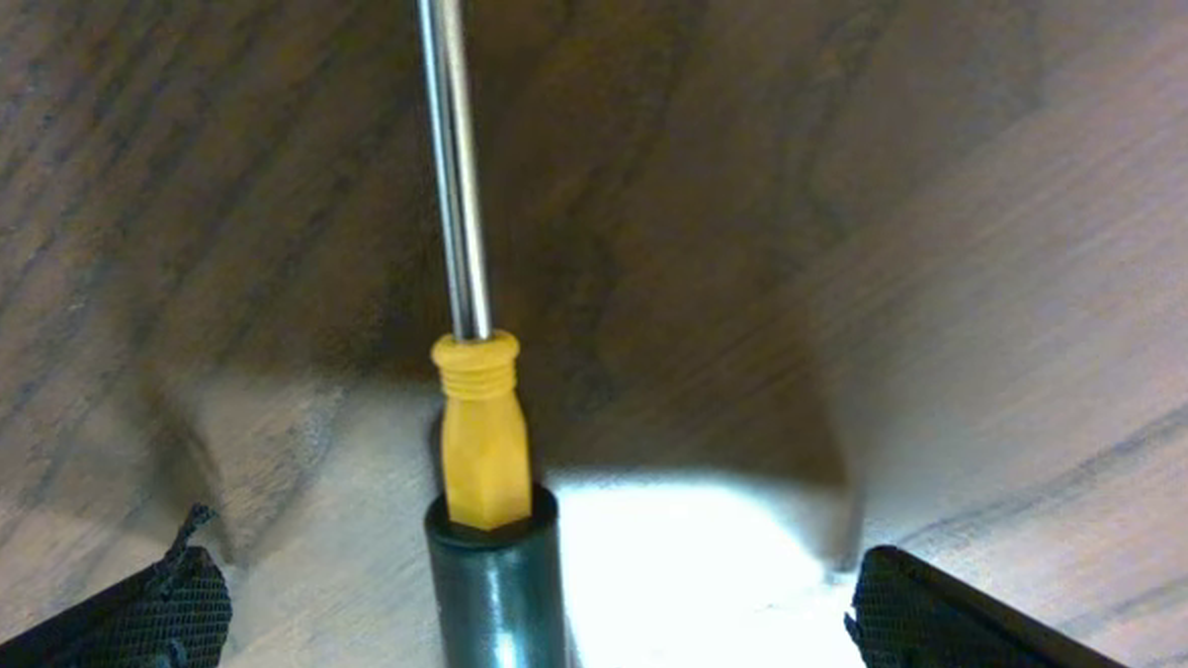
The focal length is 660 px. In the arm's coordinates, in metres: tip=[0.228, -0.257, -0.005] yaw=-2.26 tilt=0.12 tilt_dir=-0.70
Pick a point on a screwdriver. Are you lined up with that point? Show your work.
Screwdriver: pixel (482, 438)
Spot straight below the gripper: (533, 602)
Offset right in the image ≈ -0.007 m
Offset up in the image ≈ 0.028 m
Image right, in the arm's axes = (cos(yaw), sin(yaw)) = (cos(-2.26), sin(-2.26)) = (-0.636, -0.772)
Image up, in the arm's axes = (-sin(yaw), cos(yaw)) = (0.772, -0.636)
Move = offset right × image right + offset up × image up = -0.007 × (-0.636, -0.772) + 0.028 × (0.772, -0.636) = (0.026, -0.012) m
Goal = tip + move = (0.228, -0.257) + (0.026, -0.012) = (0.254, -0.269) m
Length of the move = √(0.026² + (-0.012)²) = 0.029 m
Lined up (within 0.02 m)? 0.029 ≥ 0.02, so no
